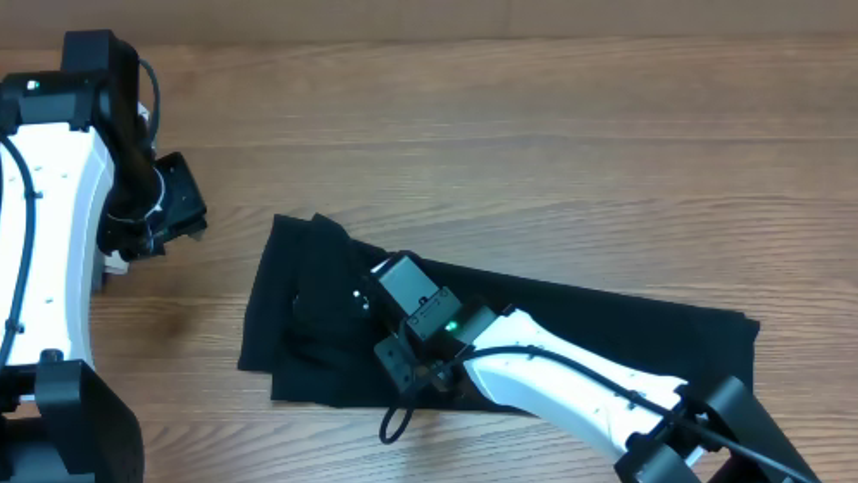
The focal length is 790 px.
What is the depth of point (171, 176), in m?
0.726
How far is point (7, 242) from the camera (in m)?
0.492
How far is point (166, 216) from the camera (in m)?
0.715
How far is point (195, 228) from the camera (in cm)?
73.8
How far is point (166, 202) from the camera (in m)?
0.706
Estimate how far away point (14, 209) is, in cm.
50.4
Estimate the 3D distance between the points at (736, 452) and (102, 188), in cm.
46.6
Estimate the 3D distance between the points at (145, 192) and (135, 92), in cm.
8.3
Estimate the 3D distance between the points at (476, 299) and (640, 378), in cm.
18.2
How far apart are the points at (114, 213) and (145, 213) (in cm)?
2.6
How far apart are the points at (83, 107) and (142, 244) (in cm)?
19.8
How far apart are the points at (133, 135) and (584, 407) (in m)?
0.391
